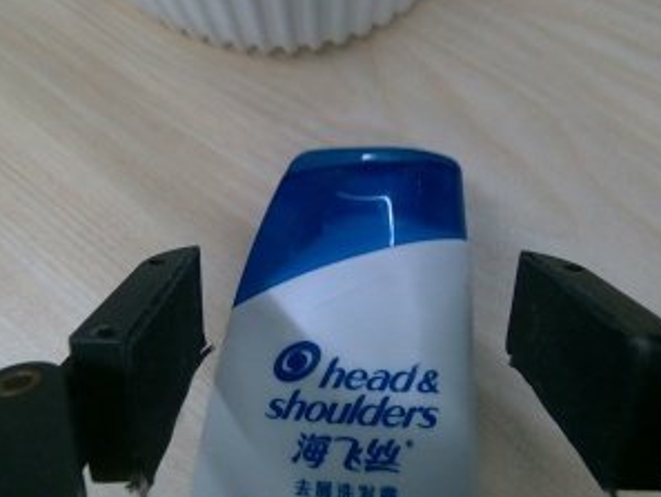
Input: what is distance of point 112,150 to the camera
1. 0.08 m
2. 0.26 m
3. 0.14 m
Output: 3.
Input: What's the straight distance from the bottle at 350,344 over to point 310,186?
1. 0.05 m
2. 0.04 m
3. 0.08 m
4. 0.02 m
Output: 2.
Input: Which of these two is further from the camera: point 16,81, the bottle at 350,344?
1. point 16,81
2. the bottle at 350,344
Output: 1.
